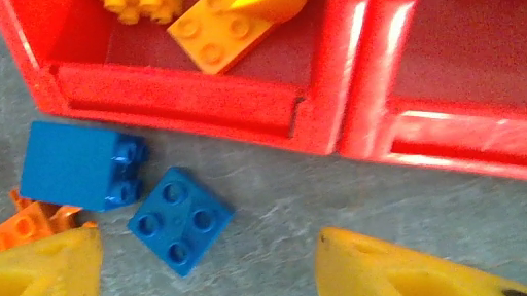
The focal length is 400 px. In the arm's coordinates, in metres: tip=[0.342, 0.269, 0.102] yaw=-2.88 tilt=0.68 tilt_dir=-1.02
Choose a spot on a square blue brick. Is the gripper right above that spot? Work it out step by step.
Square blue brick: pixel (180, 221)
Spot straight below the gripper: (253, 214)
Error right in the picture ≈ -0.027 m
Error up in the picture ≈ -0.001 m
Picture right, in the arm's axes = (cos(yaw), sin(yaw)) = (cos(-2.88), sin(-2.88)) = (-0.966, -0.259)
Picture up, in the arm's axes = (-sin(yaw), cos(yaw)) = (0.259, -0.966)
Move = error right * picture right + error up * picture up = -0.027 * (-0.966, -0.259) + (-0.001) * (0.259, -0.966) = (0.026, 0.008) m
New position = tip + move = (0.342, 0.269) + (0.026, 0.008) = (0.368, 0.277) m
Distance to move = sqrt(0.026^2 + 0.008^2) = 0.027 m
Lined up (within 0.02 m)? 0.027 >= 0.02, so no
